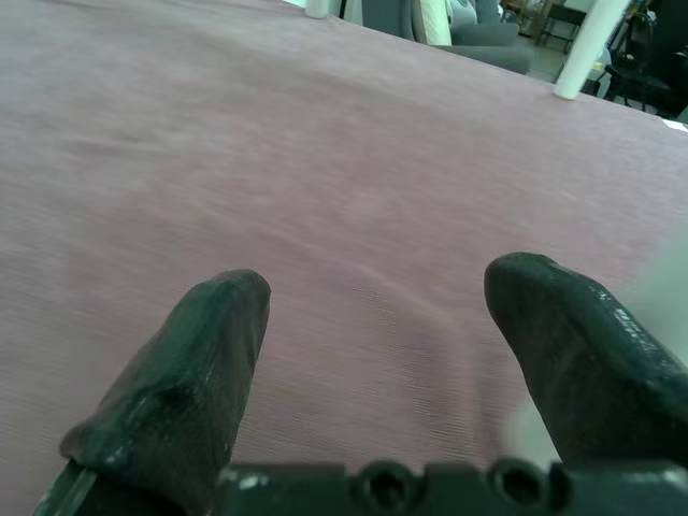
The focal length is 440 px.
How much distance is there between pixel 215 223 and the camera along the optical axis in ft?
0.674

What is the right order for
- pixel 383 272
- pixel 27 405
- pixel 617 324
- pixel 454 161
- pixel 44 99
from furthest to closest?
pixel 454 161 → pixel 44 99 → pixel 383 272 → pixel 27 405 → pixel 617 324

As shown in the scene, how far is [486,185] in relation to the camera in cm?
31.5

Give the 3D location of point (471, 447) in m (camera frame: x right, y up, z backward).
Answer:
(0.040, -0.064, -0.140)

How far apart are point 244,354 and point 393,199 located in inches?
7.55

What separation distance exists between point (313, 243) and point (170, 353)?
0.484 feet

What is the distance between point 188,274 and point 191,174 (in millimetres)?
83

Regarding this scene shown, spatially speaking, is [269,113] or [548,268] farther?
[269,113]

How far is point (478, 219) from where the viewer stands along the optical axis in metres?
0.270

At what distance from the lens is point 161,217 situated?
0.200 m

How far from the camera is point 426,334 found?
177mm

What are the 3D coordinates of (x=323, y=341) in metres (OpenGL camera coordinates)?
(-0.009, -0.034, -0.162)

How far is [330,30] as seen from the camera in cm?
63.7

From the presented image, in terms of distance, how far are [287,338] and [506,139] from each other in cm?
33.5

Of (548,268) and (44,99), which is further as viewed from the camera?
(44,99)

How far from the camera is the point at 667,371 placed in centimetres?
6.0

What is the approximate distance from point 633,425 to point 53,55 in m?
0.407

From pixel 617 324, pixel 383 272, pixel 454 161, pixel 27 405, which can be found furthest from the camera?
pixel 454 161

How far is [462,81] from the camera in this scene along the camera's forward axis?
0.556m

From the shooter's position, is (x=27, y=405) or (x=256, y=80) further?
(x=256, y=80)

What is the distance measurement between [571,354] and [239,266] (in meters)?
0.140

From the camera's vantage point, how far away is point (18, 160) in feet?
0.686

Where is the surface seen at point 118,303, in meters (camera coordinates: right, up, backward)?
(-0.081, -0.019, -0.155)
